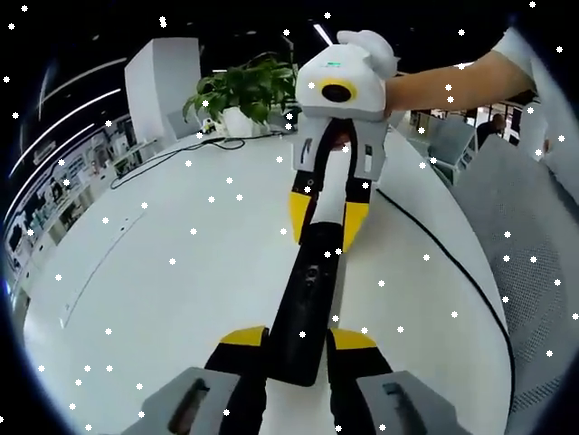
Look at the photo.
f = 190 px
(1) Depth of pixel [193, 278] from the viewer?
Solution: 178 millimetres, roughly.
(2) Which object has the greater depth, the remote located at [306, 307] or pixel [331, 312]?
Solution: Pixel [331, 312].
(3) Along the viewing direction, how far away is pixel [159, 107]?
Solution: Close to 1792 millimetres.
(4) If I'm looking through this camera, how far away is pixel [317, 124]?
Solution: 171 millimetres, roughly.
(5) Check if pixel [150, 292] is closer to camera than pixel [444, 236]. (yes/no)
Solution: yes
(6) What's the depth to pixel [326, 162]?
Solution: The camera is 190 millimetres from pixel [326, 162].
